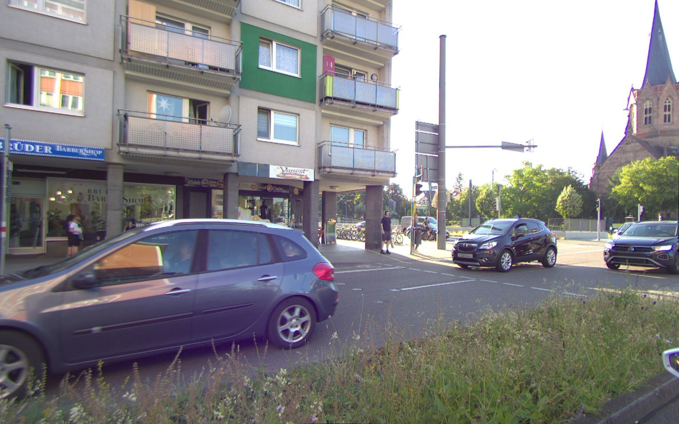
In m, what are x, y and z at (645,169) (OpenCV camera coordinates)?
(60.28, -8.67, 69.24)

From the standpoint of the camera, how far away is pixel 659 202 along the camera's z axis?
227 ft

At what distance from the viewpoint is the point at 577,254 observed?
15.5 m

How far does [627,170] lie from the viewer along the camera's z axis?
71.3 metres

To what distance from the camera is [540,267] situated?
10999 mm

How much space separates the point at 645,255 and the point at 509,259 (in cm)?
411

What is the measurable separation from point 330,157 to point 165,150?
20.8 feet

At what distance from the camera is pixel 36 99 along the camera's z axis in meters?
10.6

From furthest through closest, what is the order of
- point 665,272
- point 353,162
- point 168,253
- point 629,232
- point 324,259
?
point 353,162 → point 629,232 → point 665,272 → point 324,259 → point 168,253

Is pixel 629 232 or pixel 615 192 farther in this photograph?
pixel 615 192

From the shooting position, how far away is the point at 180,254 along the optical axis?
3.71 metres

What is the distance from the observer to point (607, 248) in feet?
37.5

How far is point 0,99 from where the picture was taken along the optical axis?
9.96m

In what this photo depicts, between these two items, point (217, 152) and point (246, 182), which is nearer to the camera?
point (217, 152)

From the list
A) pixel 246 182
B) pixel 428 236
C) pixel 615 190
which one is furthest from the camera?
pixel 615 190

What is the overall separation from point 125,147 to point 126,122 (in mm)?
752

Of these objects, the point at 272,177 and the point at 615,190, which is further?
the point at 615,190

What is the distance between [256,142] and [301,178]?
9.80 feet

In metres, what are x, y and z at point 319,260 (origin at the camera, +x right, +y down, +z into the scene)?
(-0.28, 0.56, 4.42)

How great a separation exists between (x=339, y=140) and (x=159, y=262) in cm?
1218

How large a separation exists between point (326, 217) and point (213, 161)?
31.2 feet

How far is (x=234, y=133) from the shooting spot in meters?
12.8

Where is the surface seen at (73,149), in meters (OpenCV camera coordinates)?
(-8.24, -1.90, 10.69)
